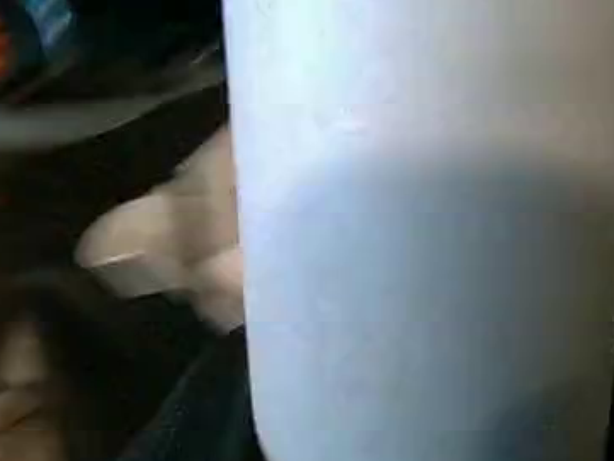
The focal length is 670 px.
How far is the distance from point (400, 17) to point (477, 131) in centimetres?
1.1

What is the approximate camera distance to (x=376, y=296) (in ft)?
0.195

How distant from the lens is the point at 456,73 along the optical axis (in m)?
0.054

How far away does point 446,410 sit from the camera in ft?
0.201

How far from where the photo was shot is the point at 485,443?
0.204 ft

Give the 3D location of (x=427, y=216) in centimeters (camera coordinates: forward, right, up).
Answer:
(5.7, 1.0, 0.1)

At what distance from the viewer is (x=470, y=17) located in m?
0.053

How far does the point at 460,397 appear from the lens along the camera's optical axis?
61 mm

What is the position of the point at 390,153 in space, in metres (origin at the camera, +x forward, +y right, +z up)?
(0.057, 0.007, 0.006)

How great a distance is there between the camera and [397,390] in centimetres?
6.1

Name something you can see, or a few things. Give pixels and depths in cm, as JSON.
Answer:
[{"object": "tube", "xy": [436, 199], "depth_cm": 5.7}]

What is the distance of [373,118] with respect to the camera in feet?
0.185
